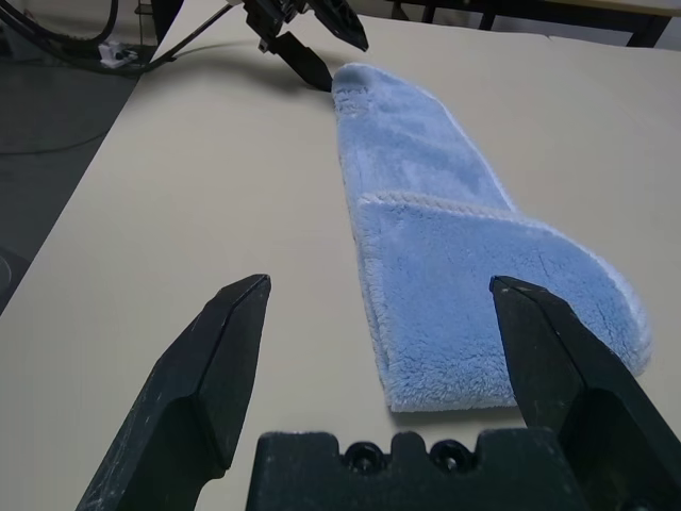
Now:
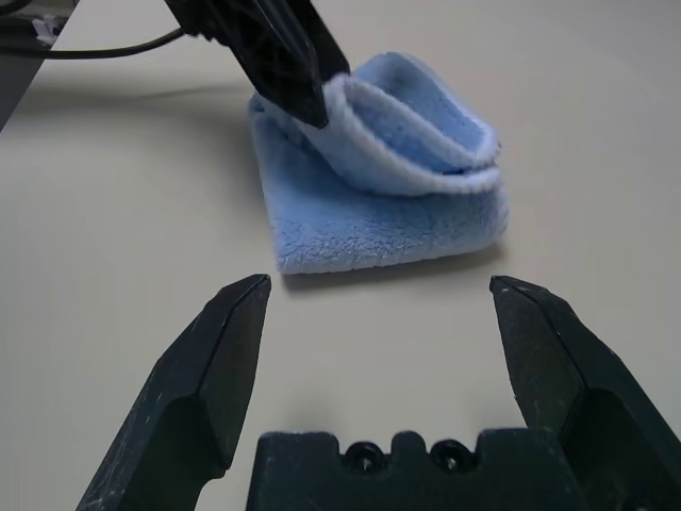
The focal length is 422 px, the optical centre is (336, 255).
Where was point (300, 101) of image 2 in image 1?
moved
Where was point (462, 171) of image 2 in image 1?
moved
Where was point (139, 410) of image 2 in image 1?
on the gripper
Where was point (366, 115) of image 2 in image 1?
moved
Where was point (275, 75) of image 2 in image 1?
moved
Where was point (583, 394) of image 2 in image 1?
on the gripper
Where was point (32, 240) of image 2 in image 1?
[96, 286]
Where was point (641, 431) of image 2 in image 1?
on the gripper
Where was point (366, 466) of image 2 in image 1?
on the gripper
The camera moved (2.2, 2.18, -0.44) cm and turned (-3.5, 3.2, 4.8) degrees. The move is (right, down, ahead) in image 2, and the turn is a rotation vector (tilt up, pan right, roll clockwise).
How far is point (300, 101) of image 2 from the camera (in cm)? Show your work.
Same point in image 1: it moved, so can't triangulate
Depth ≈ 20.3 cm
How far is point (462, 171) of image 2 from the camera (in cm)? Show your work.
Same point in image 1: it moved, so can't triangulate
Depth ≈ 22.8 cm
